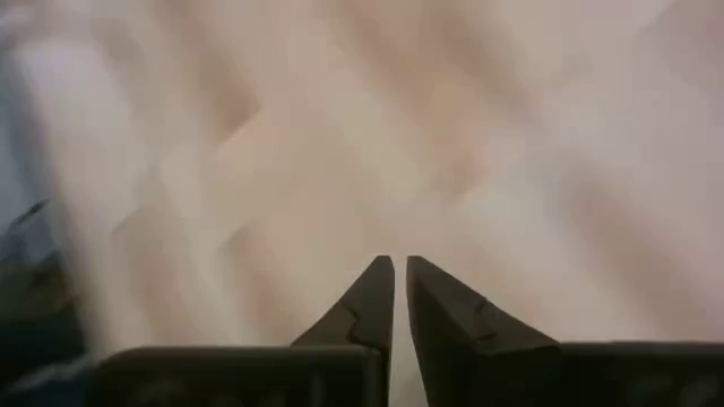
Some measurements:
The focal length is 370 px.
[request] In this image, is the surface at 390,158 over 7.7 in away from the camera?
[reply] yep
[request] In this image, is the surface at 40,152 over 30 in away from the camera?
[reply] nope
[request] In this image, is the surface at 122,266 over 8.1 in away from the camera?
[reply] yep
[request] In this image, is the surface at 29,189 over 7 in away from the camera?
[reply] yep
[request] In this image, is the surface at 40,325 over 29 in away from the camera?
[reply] nope
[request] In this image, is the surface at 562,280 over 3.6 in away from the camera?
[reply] yep
